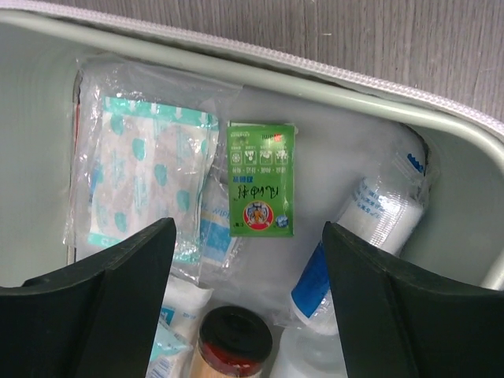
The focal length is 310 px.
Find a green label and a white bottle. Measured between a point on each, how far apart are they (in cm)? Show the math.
Green label: at (260, 149), depth ≈ 15.0 cm
White bottle: at (309, 354), depth ≈ 16.8 cm
Difference across the image ≈ 11.4 cm
Depth difference = 16.8 - 15.0 = 1.8 cm
Distance = sqrt(difference across the image^2 + depth difference^2) = sqrt(11.4^2 + 1.8^2) = 11.5 cm
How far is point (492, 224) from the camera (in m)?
0.10
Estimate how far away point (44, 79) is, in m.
0.16
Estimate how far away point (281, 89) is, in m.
0.10
